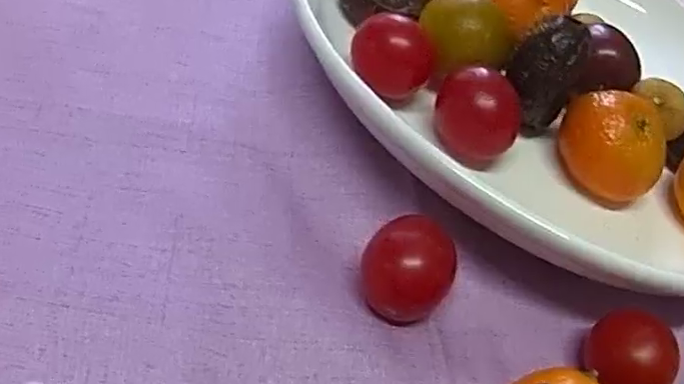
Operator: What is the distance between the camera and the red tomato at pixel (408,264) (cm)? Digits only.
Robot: 16.3
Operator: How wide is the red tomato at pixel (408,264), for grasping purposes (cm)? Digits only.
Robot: 3.0
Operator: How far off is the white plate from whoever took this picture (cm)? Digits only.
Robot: 28.7
